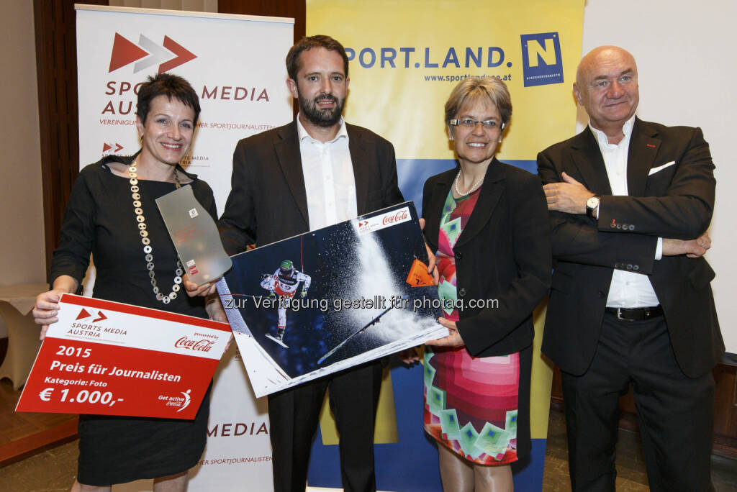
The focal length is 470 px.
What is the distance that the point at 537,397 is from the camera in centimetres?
275

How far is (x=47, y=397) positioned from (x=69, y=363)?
0.43 ft

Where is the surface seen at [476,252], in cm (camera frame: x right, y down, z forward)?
(42, 2, 187)

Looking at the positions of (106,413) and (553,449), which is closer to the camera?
(106,413)

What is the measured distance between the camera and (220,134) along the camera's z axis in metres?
2.80

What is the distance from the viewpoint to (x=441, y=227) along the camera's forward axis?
78.8 inches

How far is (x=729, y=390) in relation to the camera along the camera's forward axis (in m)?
3.28

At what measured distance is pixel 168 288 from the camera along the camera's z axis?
187 cm

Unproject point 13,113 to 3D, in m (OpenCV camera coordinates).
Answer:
(-3.62, -1.35, 4.82)

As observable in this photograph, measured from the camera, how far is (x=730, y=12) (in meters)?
2.54

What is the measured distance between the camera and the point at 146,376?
172cm

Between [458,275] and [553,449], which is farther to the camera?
[553,449]

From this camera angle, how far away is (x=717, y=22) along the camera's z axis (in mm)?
2580

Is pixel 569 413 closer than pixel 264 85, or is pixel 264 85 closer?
pixel 569 413

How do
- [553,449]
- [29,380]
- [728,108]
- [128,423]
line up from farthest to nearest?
[553,449]
[728,108]
[128,423]
[29,380]

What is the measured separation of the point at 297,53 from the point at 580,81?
128 cm

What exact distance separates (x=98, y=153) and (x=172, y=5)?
118 inches

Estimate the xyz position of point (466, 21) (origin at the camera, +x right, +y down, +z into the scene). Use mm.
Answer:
(555, -1280, 2691)

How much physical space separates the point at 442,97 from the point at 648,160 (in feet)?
3.88

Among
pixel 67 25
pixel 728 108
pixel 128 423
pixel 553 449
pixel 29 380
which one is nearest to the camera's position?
pixel 29 380

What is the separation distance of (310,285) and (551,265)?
3.16ft

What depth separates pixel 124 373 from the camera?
1.69 metres

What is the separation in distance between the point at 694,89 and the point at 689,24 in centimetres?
36
